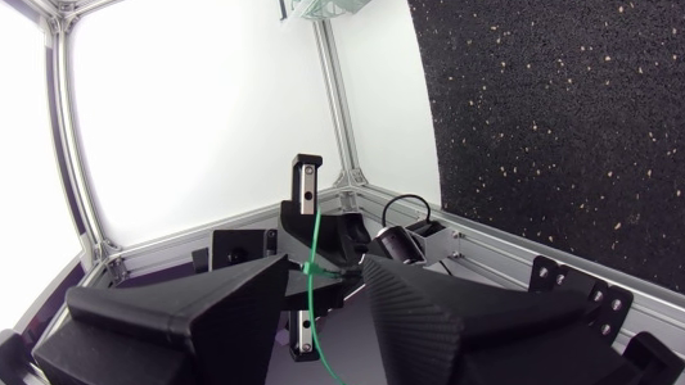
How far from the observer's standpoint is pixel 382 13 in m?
0.510

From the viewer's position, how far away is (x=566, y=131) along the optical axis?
0.261 meters

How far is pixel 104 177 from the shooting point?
58.3cm

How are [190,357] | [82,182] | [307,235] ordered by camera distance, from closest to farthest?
[190,357], [307,235], [82,182]

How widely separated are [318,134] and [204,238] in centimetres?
41.8

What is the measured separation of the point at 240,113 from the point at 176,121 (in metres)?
0.173

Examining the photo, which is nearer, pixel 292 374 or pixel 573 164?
pixel 573 164

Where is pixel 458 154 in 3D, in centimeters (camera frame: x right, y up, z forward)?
(18.9, 6.1, 44.9)

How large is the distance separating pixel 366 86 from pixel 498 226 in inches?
17.14

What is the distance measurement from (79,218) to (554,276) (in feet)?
3.237

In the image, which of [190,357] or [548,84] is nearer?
[190,357]

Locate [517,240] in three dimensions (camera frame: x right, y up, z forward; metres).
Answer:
(0.253, -0.071, 0.365)

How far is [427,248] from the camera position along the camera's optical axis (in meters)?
0.467

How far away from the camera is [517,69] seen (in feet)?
0.970

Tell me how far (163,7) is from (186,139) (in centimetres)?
38.5

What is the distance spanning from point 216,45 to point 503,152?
2.305ft

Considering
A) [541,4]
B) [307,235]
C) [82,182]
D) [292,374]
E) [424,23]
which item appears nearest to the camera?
[307,235]

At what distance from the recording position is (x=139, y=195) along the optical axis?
634 mm

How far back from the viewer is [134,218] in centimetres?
63.6

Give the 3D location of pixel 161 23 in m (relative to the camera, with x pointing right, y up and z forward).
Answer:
(-0.474, 0.445, 0.565)

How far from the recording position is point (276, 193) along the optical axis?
79.1 cm

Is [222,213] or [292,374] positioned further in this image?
[292,374]

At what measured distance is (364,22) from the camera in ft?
1.884
